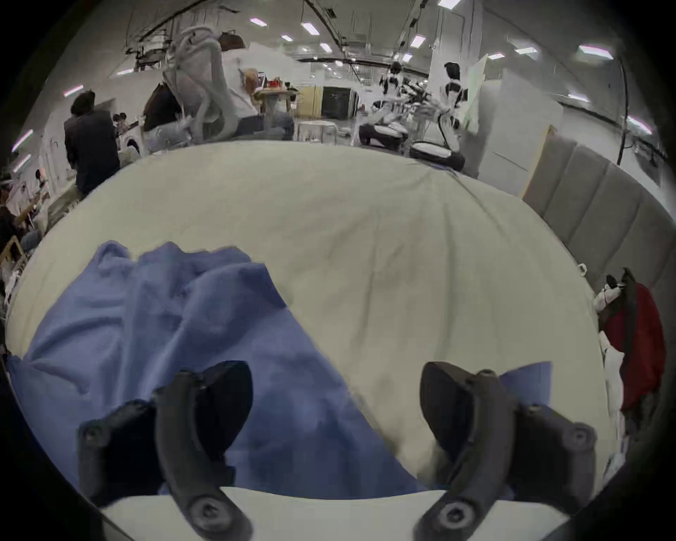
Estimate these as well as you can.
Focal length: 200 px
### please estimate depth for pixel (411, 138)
~2731 mm

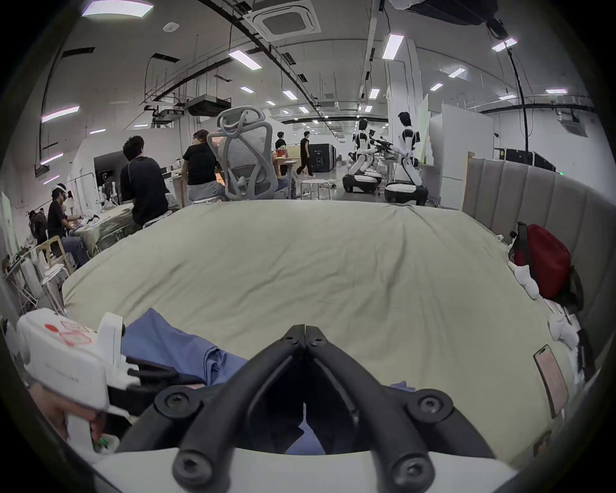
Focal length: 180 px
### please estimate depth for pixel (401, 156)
~2382 mm

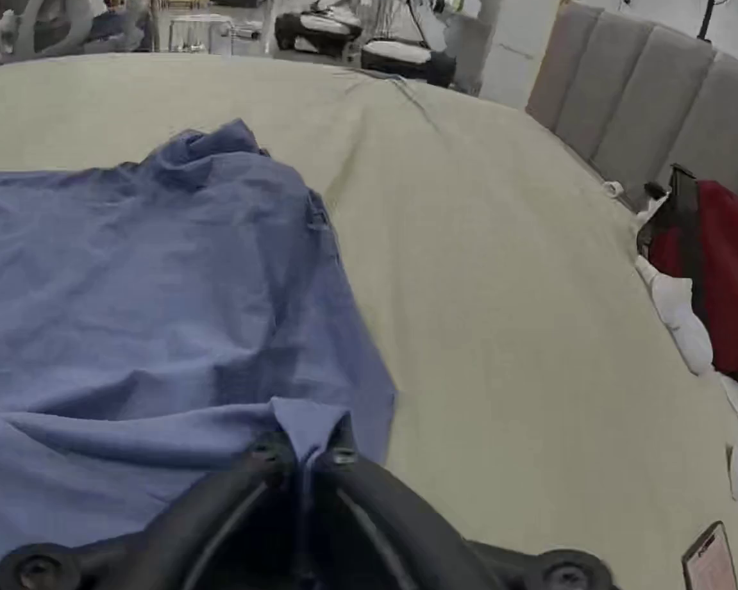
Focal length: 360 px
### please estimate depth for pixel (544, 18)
~2032 mm

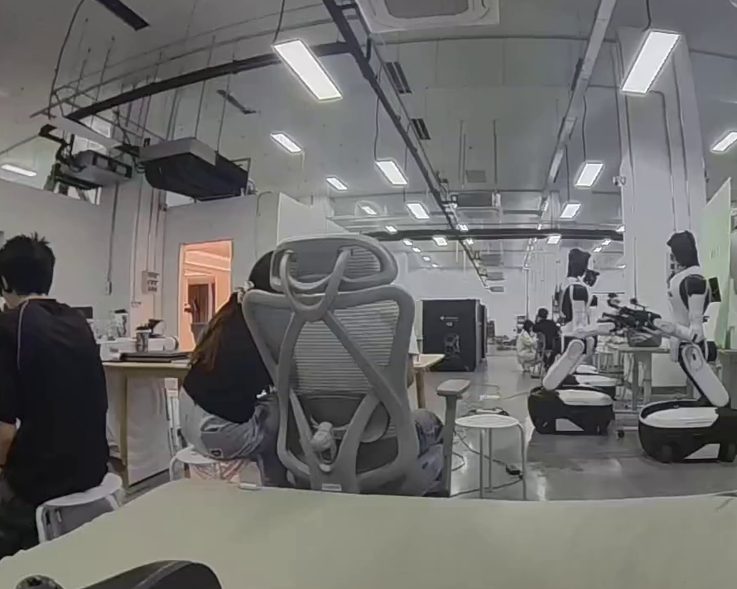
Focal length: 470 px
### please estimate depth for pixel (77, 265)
~6484 mm

